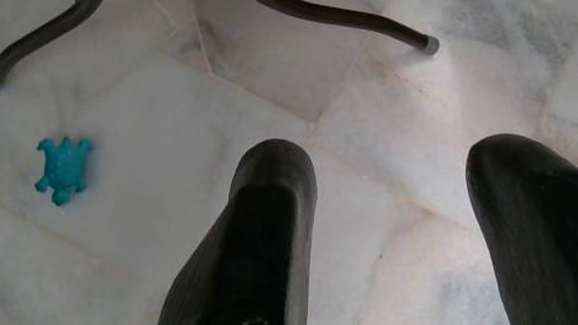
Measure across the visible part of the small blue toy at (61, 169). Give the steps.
Actual span: about 8.9 cm
Edges: (57, 204), (66, 137)
Apparent span = sqrt((66 - 57)^2 + (204 - 137)^2) = 68 px
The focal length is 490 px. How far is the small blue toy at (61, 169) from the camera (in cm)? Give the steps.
Depth = focal length * actual span / apparent span = 490 * 8.9 / 68 = 64.1 cm
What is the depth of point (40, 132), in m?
0.680
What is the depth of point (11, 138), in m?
0.678
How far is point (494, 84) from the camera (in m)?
0.729
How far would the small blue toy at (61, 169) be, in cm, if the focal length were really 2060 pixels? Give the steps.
Depth = focal length * actual span / apparent span = 2060 * 8.9 / 68 = 269.6 cm
